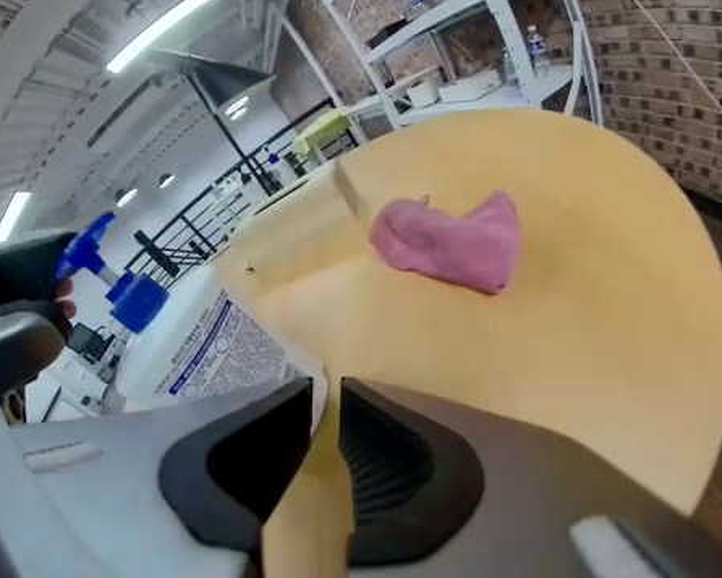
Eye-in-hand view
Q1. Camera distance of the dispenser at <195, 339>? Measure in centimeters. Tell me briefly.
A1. The dispenser at <195, 339> is at a depth of 11 cm.

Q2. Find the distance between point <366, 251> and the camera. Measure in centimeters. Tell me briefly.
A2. Point <366, 251> sits 29 cm from the camera.

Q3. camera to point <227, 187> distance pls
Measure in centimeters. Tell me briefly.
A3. The camera sees point <227, 187> at a depth of 240 cm.

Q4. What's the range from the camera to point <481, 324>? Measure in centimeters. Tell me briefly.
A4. The distance from the camera to point <481, 324> is 17 cm.

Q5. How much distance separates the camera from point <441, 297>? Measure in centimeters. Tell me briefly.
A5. Judging by eye, point <441, 297> is 20 cm from the camera.

